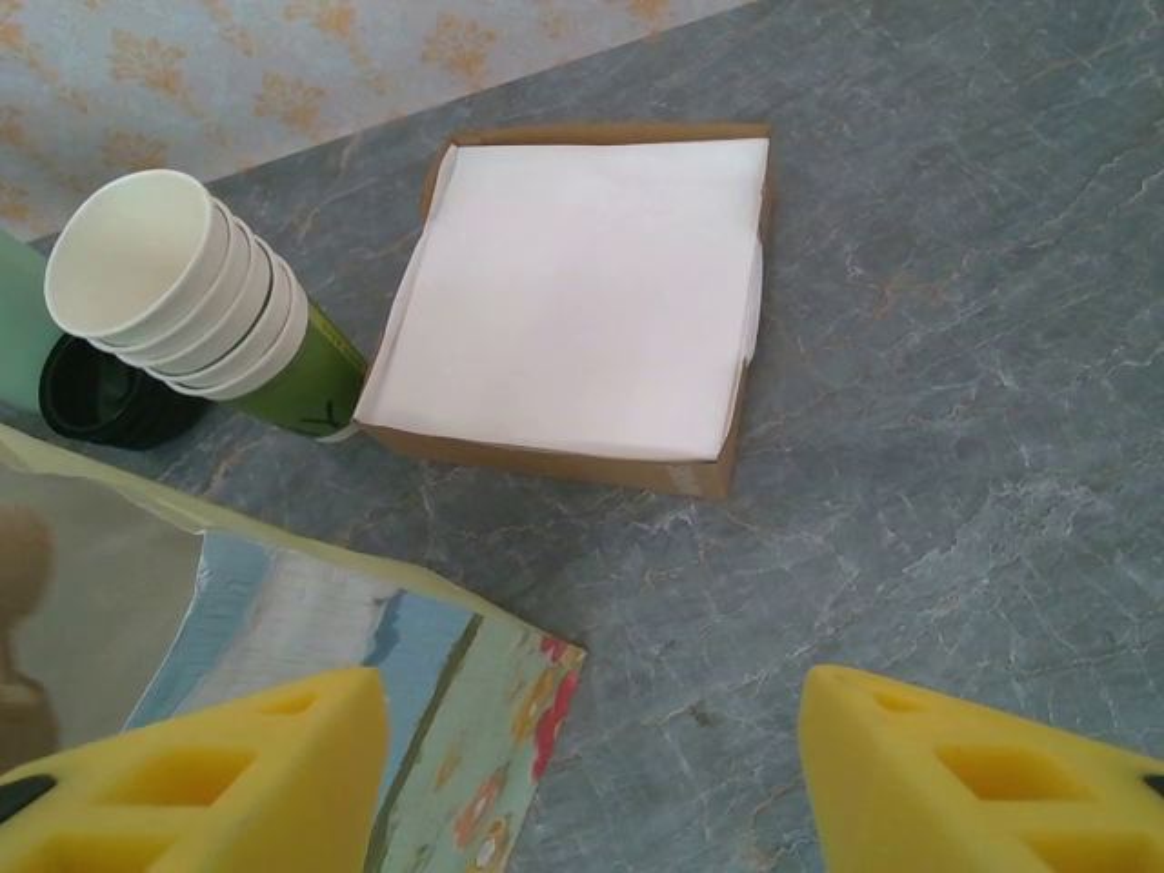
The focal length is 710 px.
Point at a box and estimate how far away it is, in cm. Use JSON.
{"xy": [688, 477], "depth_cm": 36.1}
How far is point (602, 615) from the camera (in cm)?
37.8
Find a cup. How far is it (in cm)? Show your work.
Pixel: (135, 259)
Edges: (64, 330), (204, 189)
Size in the image = √((204 - 64)² + (330 - 189)²) = 199 px
Real size ≈ 8.7 cm
Distance from the camera = focal length × real size / size in the image = 710 × 8.7 / 199 = 31.0 cm
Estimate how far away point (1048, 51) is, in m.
0.438
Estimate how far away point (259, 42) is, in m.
0.505
